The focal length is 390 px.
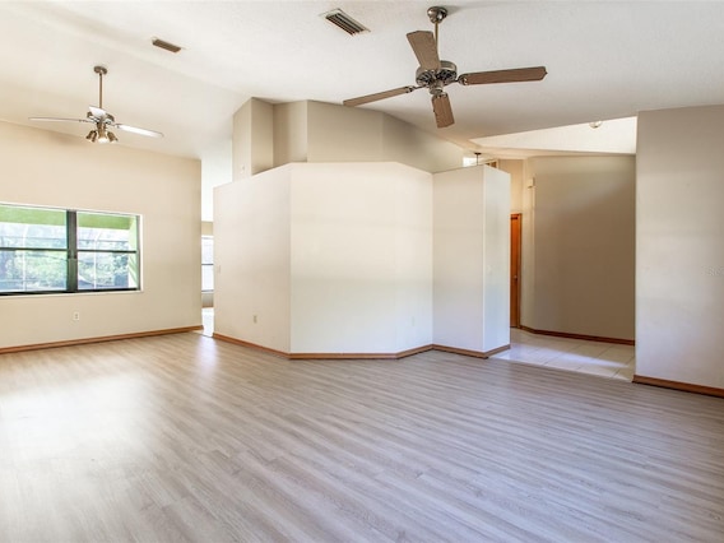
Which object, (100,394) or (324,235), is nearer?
(100,394)

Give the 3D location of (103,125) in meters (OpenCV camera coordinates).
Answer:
(-2.82, -1.59, 4.07)

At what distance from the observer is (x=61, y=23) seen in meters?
3.48

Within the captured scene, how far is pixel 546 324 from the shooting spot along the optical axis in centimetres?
704

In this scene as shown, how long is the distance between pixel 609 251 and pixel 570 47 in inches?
162

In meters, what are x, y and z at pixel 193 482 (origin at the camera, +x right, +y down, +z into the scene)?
(-0.96, 1.20, 2.14)

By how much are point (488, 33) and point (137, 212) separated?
232 inches

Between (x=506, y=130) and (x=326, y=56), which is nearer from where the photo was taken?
(x=326, y=56)

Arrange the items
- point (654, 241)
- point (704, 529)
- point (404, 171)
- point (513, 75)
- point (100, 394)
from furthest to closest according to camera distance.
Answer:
point (404, 171), point (654, 241), point (100, 394), point (513, 75), point (704, 529)

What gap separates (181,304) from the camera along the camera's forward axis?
6952mm

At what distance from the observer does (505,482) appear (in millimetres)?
2231

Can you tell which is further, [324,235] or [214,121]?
[214,121]

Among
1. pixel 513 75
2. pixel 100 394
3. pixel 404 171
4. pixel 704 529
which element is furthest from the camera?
pixel 404 171

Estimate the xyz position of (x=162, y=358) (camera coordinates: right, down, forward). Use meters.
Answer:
(-2.65, 1.16, 4.98)

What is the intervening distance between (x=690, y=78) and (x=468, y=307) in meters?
3.18

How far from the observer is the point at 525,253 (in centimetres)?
741

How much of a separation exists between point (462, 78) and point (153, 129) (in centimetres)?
487

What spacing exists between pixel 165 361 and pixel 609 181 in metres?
7.28

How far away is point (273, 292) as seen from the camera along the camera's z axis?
17.0 ft

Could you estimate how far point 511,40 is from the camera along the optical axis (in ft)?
11.2

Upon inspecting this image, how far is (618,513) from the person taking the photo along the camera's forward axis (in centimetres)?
199

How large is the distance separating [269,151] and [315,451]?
4.40m

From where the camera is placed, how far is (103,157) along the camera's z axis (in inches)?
237
